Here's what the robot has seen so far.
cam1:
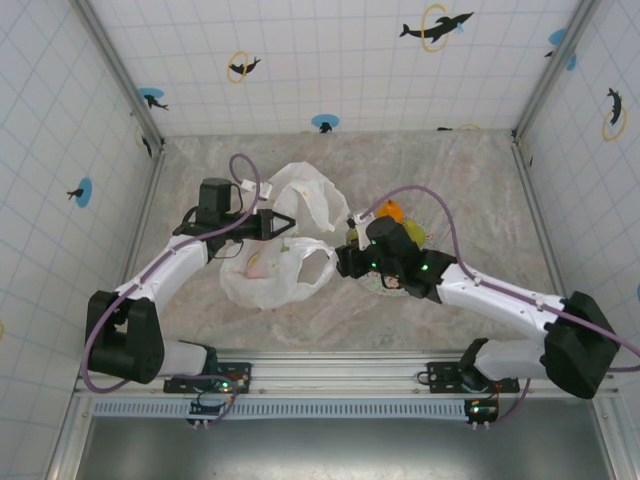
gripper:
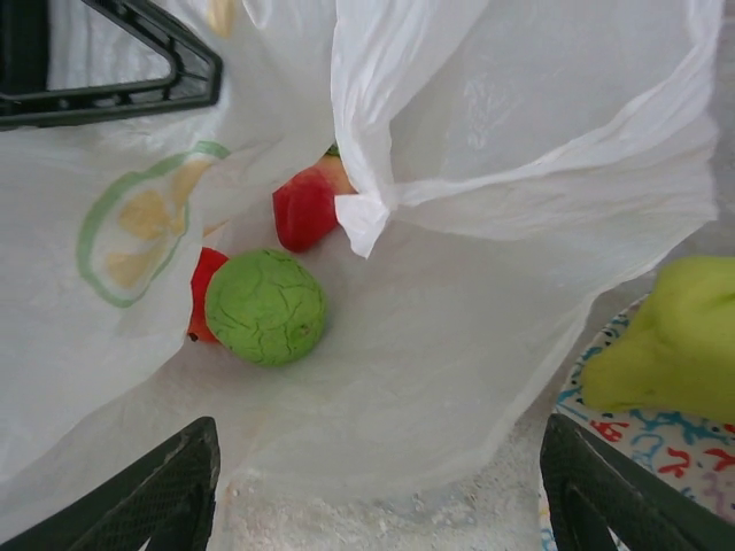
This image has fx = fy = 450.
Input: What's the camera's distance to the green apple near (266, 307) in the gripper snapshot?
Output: roughly 24.4 centimetres
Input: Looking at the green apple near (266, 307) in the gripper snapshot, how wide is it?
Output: roughly 7.1 centimetres
